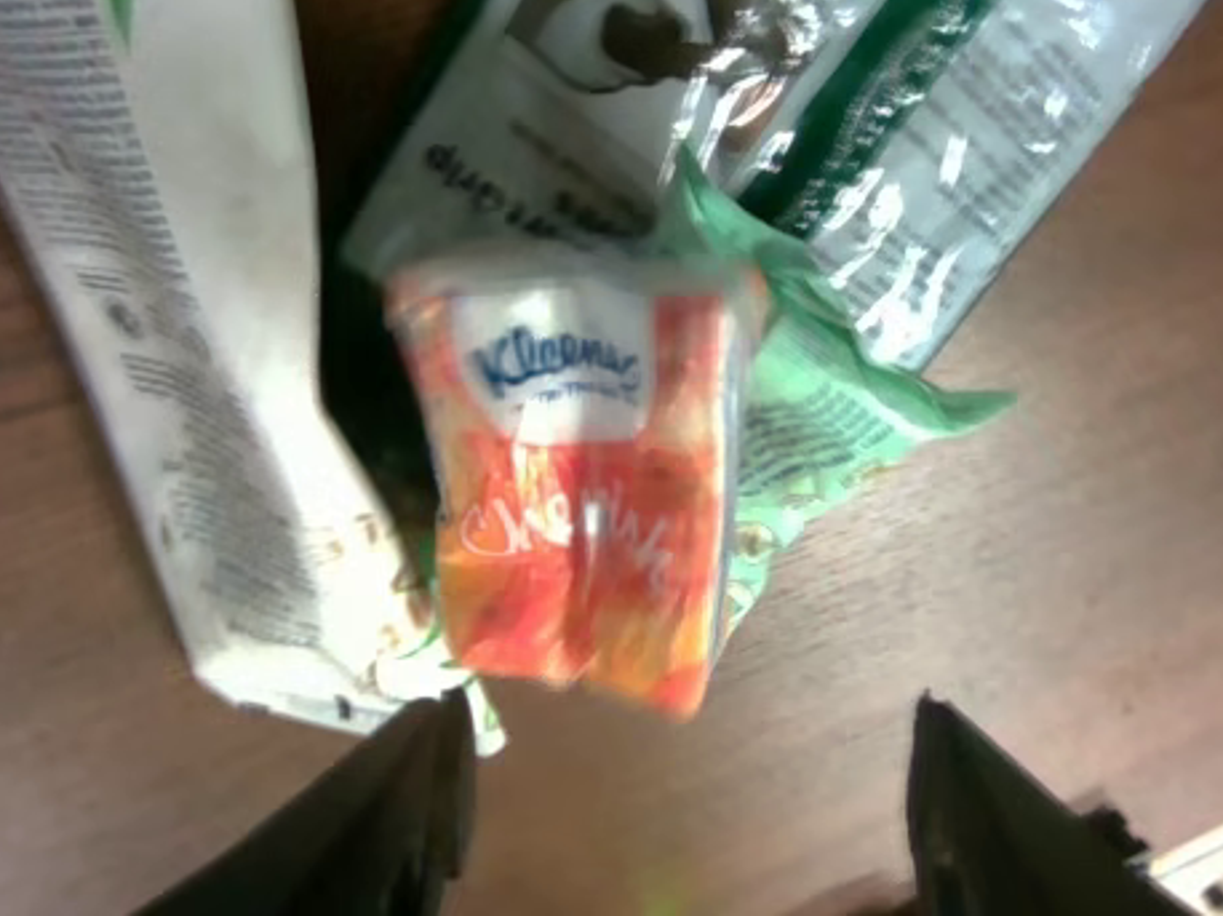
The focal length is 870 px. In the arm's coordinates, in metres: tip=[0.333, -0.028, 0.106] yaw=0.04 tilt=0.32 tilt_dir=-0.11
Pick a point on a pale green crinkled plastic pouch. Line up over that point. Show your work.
Pale green crinkled plastic pouch: pixel (845, 412)
Spot straight below the gripper: (578, 531)
Offset right in the picture: about 0.052 m
Offset up in the picture: about 0.006 m
Picture right, in the arm's axes = (cos(yaw), sin(yaw)) = (cos(0.04), sin(0.04)) = (0.999, 0.040)
Picture up, in the arm's axes = (-sin(yaw), cos(yaw)) = (-0.040, 0.999)
Move = offset right * picture right + offset up * picture up = 0.052 * (0.999, 0.040) + 0.006 * (-0.040, 0.999) = (0.052, 0.008) m
New position = tip + move = (0.333, -0.028) + (0.052, 0.008) = (0.385, -0.020) m
Distance to move = sqrt(0.052^2 + 0.008^2) = 0.053 m
Already lined up (within 0.02 m)? 0.053 >= 0.02, so no
